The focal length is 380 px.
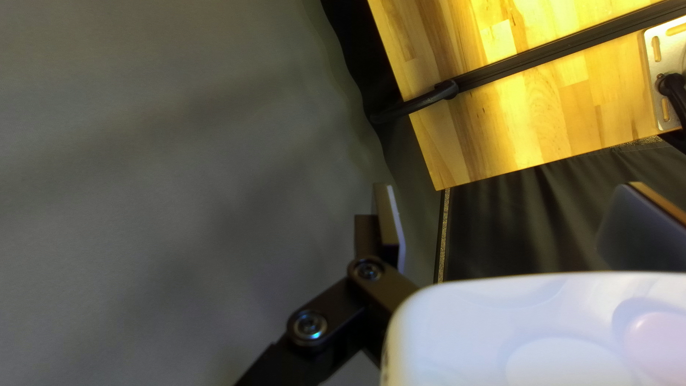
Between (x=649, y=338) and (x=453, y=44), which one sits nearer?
(x=649, y=338)

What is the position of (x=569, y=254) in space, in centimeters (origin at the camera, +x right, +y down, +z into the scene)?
(33.5, 8.3, 56.1)

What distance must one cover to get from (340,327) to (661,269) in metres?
0.10

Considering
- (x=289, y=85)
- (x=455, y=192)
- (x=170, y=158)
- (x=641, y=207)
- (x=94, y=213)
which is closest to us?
(x=641, y=207)

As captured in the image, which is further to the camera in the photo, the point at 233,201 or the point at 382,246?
the point at 233,201

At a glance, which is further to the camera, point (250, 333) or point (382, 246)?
point (250, 333)

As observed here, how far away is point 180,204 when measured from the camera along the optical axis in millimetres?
306

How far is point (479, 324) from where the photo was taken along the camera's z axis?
6.9 centimetres

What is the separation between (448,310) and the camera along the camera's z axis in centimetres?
7.2

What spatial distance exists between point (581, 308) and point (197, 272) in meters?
0.28

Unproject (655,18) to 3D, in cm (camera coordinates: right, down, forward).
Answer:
(36.3, -21.0, 44.2)

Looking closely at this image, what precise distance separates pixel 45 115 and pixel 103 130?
0.03 meters

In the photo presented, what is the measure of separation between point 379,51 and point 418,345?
1.950 feet

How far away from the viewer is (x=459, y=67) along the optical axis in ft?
1.71

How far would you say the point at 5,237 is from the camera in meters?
0.21

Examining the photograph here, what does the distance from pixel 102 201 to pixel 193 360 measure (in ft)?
0.42

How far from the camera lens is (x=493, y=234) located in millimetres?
631

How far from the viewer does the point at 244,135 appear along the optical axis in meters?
0.40

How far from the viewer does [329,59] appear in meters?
0.61

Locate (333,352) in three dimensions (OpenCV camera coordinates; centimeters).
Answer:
(-0.2, 3.9, 9.6)

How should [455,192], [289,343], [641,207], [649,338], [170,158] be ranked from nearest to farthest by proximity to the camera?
[649,338]
[289,343]
[641,207]
[170,158]
[455,192]

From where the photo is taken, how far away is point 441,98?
1.704 feet

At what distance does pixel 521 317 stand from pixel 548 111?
1.757ft
